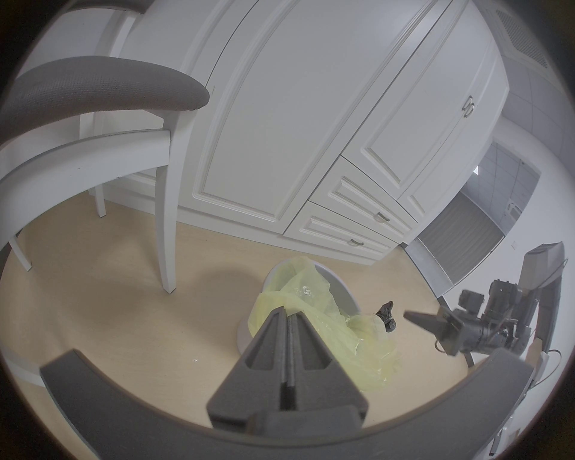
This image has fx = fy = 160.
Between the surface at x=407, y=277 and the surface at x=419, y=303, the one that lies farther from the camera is the surface at x=407, y=277.
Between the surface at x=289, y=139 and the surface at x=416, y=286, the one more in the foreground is the surface at x=289, y=139.
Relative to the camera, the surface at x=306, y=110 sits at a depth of 32.7 cm.
